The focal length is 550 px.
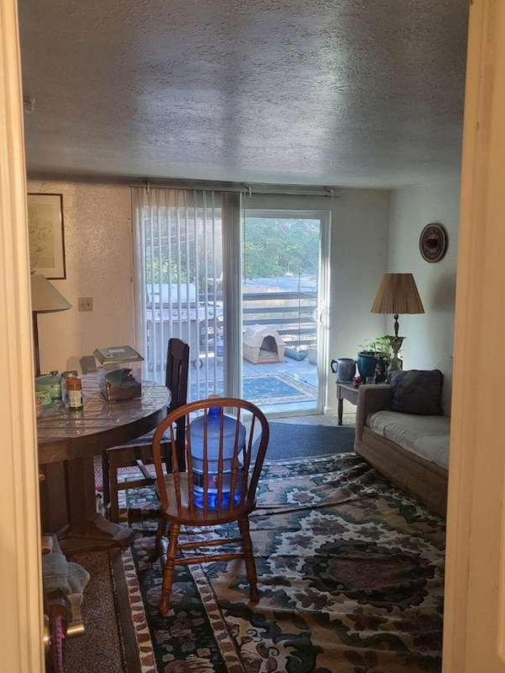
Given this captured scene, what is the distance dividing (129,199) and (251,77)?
2721mm

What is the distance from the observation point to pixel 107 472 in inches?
125

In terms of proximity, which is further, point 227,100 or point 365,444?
point 365,444

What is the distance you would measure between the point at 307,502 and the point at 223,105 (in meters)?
2.35

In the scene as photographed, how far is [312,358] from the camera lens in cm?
551

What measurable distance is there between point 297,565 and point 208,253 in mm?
2800

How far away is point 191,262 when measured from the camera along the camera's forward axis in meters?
4.72

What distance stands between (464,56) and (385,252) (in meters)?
3.73

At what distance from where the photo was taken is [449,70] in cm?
193

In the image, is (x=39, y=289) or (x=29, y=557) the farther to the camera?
(x=39, y=289)

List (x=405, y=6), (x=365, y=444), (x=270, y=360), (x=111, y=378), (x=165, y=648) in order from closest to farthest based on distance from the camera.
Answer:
(x=405, y=6) < (x=165, y=648) < (x=111, y=378) < (x=365, y=444) < (x=270, y=360)

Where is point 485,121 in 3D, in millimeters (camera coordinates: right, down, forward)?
(318, -294, 751)

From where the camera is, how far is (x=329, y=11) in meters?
1.48

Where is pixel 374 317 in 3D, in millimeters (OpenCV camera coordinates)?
(1218, -194, 5517)

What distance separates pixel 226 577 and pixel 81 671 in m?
0.79

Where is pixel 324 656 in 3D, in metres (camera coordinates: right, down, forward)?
(0.27, 1.21, 2.11)

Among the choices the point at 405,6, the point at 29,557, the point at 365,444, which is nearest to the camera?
the point at 29,557

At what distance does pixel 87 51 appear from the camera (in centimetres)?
174

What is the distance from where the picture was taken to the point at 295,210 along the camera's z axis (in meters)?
5.11

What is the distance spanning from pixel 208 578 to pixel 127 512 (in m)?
0.82

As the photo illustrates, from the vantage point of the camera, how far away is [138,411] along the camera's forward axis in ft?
8.64

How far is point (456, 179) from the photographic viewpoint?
4350 mm

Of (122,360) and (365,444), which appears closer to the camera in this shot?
(122,360)
